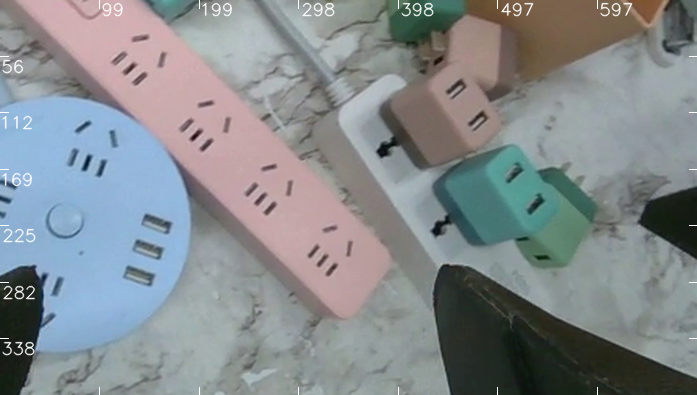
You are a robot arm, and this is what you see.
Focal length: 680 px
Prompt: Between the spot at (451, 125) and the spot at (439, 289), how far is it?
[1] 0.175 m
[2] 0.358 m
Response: [1] 0.175 m

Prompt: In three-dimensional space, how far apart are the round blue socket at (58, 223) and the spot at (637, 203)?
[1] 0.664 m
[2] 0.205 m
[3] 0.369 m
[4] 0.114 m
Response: [3] 0.369 m

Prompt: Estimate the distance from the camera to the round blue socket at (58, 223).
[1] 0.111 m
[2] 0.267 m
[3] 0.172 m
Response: [2] 0.267 m

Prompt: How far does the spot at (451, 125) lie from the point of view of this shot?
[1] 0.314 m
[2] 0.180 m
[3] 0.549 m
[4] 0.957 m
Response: [1] 0.314 m

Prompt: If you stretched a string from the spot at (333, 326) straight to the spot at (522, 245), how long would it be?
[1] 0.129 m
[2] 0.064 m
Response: [1] 0.129 m

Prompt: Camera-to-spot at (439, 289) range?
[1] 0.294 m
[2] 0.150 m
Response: [2] 0.150 m

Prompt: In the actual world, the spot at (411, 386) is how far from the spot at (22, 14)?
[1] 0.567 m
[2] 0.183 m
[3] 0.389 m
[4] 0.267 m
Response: [4] 0.267 m

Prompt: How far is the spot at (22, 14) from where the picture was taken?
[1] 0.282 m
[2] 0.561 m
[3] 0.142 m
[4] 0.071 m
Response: [1] 0.282 m

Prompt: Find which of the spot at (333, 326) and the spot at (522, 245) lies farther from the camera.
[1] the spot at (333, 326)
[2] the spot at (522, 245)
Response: [2] the spot at (522, 245)

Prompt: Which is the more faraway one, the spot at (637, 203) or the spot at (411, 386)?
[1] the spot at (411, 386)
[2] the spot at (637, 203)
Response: [2] the spot at (637, 203)

